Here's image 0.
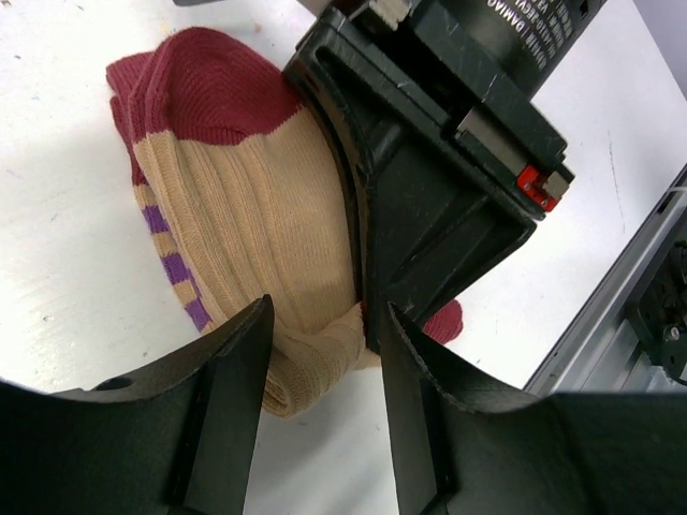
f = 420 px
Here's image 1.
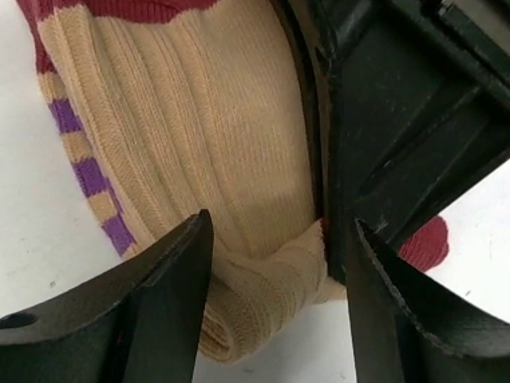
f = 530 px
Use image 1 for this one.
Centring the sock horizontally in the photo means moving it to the right.
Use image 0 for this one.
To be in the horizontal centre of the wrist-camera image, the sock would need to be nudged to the right.
